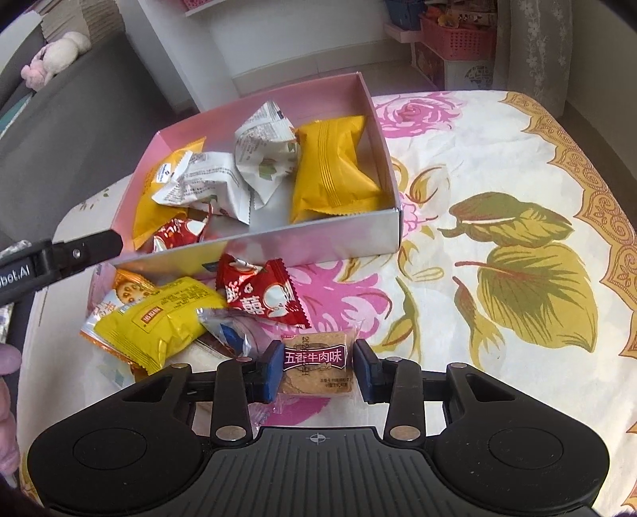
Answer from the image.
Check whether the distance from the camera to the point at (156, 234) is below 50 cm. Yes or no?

Yes.

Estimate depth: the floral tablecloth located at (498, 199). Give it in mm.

201 mm.

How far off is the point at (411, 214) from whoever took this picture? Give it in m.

0.214 m.

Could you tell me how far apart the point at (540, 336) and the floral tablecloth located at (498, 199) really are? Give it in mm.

112 mm.

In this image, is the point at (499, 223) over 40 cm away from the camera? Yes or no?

No.

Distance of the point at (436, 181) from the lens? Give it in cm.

22.0 cm.

